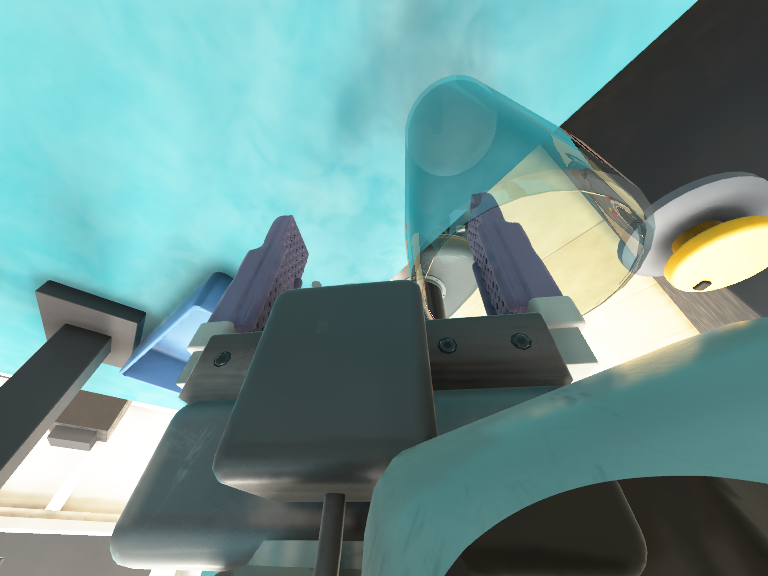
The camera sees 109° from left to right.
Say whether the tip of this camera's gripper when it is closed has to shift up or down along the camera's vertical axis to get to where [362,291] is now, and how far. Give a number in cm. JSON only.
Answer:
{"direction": "down", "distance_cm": 3.5}

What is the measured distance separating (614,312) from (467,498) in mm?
2032

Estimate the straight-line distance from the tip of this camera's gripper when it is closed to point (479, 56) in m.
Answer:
0.129

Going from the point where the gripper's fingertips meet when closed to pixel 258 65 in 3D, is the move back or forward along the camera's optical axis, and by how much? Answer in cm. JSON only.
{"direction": "forward", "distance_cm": 2.4}

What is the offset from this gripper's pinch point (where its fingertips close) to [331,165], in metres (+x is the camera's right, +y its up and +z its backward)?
(-0.042, 0.066, -0.070)

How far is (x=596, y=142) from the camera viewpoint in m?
0.476

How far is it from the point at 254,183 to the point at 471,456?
0.875 ft

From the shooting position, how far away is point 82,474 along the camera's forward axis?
1.794 metres

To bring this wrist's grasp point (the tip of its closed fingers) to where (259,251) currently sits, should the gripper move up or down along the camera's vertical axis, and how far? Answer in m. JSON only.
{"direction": "down", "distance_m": 0.018}

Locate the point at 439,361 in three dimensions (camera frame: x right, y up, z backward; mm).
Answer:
(13, -18, -66)

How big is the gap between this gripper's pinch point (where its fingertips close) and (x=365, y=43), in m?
0.119

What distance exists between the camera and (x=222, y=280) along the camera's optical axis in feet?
0.994

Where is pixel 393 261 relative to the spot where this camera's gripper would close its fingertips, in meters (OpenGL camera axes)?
(0.011, -0.006, -0.143)

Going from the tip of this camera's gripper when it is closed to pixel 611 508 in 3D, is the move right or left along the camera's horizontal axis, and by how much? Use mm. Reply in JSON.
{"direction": "right", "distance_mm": 37}

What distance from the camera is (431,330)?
73 mm

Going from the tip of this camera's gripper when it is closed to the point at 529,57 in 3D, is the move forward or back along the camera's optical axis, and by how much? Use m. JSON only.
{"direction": "forward", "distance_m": 0.019}

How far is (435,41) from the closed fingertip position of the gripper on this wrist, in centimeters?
12.3

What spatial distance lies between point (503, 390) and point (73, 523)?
2851 millimetres

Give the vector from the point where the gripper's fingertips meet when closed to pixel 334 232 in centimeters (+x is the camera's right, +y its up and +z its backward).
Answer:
(-4.8, 2.0, -11.7)

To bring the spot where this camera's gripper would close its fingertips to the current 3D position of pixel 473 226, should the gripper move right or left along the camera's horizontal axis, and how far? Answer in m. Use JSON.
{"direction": "right", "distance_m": 0.046}
